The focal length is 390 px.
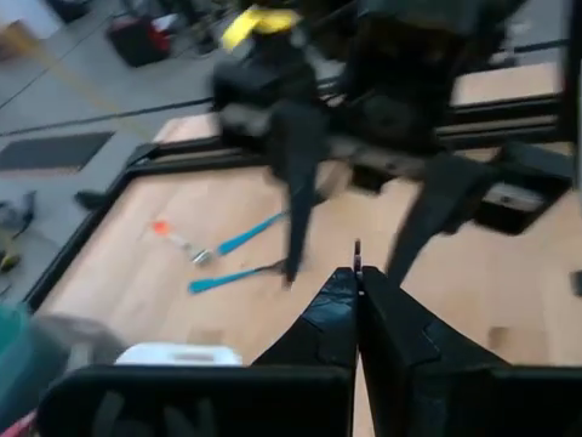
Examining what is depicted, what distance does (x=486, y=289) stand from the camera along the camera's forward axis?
368 millimetres

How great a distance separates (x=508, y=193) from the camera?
7.51 inches

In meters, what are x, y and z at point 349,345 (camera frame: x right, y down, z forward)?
(0.010, 0.021, 0.064)

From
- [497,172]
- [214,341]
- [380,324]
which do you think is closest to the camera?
[380,324]

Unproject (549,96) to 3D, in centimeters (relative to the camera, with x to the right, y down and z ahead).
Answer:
(32.3, -15.2, 47.1)

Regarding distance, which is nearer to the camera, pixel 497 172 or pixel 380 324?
pixel 380 324

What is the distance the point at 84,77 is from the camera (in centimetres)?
442.0

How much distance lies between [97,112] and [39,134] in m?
0.646

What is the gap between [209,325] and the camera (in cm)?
47.1

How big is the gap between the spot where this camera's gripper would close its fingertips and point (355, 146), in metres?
0.112

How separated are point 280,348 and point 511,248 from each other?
0.393 metres

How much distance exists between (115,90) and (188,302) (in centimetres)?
383.7

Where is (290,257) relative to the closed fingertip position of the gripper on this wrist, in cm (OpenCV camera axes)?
(-1.6, -0.3, 5.8)

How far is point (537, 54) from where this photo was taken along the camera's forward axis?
6.490 feet

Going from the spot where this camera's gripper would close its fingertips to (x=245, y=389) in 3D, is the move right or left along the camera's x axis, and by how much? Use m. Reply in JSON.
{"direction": "left", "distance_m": 0.020}

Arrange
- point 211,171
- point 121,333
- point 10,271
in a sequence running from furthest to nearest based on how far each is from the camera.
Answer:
1. point 10,271
2. point 211,171
3. point 121,333

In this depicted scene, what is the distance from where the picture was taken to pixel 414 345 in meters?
0.063

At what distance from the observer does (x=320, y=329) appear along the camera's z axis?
0.230 ft

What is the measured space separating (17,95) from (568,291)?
5.844 metres

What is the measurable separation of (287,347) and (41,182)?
3.529m

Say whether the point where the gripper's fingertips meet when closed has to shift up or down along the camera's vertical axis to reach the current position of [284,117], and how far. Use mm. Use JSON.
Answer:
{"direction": "up", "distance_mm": 67}

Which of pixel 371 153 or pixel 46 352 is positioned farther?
pixel 46 352

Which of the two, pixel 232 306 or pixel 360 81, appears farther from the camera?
pixel 232 306

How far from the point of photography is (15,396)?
0.460m

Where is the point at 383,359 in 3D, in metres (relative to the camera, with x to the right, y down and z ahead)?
(0.017, 0.026, 0.072)

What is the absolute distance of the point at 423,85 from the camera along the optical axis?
18.5 centimetres

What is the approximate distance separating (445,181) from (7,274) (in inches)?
110.95
